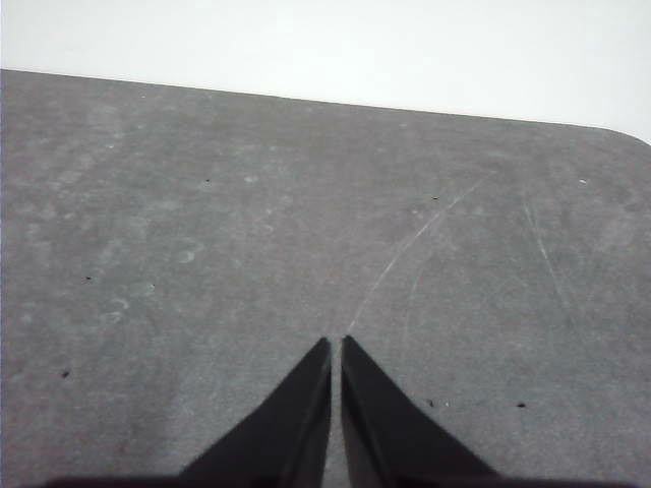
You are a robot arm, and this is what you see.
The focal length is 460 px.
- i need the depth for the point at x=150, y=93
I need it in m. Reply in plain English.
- The estimated depth of the point at x=150, y=93 from the camera is 0.636 m.
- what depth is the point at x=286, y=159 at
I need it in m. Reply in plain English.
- The estimated depth of the point at x=286, y=159 from the camera is 0.507 m.
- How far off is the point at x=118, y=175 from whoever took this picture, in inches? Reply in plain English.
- The point at x=118, y=175 appears at a camera distance of 17.0 in.
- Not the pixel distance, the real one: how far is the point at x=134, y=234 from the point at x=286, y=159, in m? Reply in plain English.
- The direct distance between the point at x=134, y=234 and the point at x=286, y=159 works out to 0.200 m.
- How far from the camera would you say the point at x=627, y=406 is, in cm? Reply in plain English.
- In camera coordinates, the point at x=627, y=406 has a depth of 27.0 cm.
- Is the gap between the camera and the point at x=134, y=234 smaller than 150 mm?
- Nope
